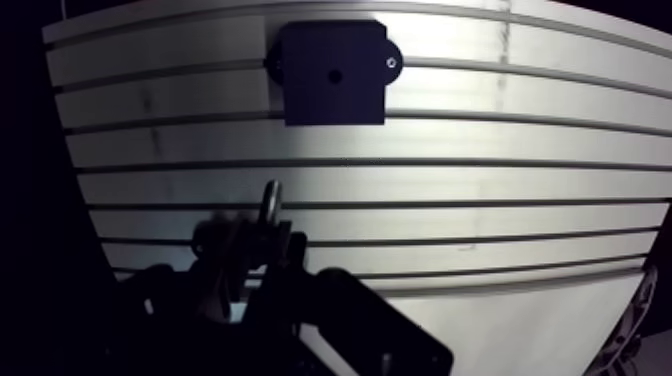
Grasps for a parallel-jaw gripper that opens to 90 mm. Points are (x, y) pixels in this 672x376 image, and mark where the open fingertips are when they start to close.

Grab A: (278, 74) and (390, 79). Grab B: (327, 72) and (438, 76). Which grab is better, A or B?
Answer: A

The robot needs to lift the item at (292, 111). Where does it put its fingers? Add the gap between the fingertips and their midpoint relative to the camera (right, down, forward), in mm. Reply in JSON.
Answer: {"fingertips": [[277, 69], [391, 68]], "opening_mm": 90, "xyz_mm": [2, -102, 289]}

